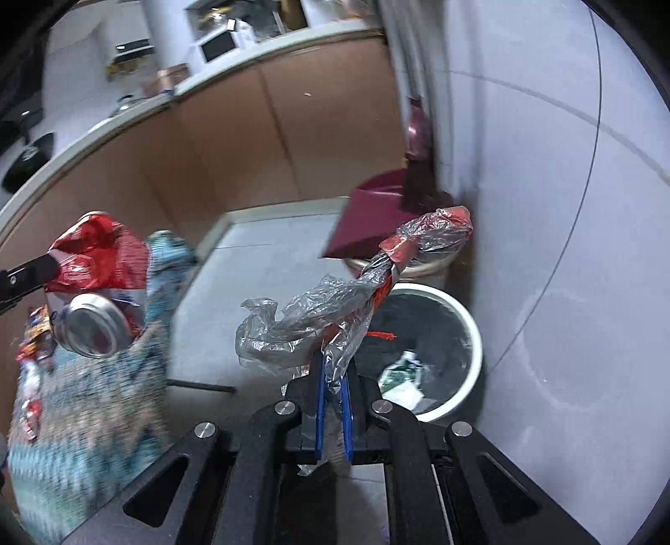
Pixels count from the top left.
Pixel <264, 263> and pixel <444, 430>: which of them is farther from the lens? pixel <264, 263>
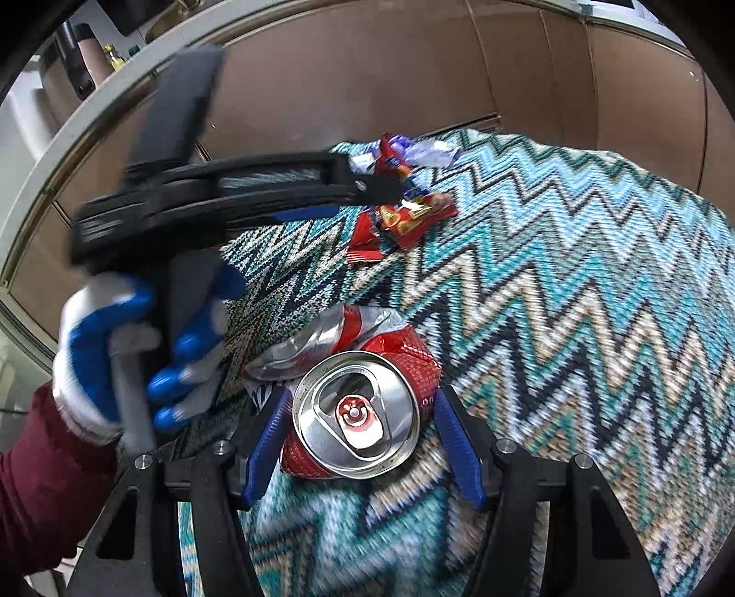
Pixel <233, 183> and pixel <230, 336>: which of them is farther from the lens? pixel <230, 336>
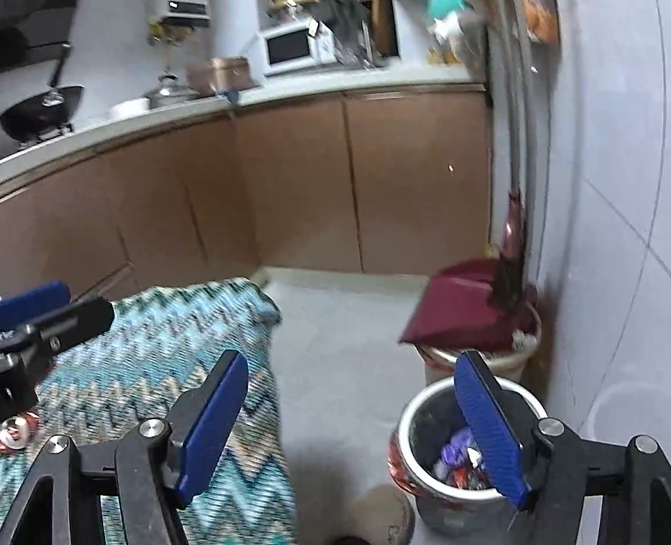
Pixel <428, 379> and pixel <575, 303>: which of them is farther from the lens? pixel <428, 379>
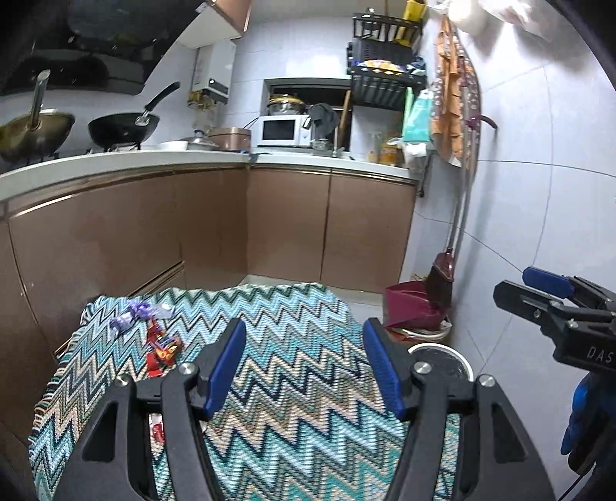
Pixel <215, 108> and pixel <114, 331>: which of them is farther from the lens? pixel <215, 108>
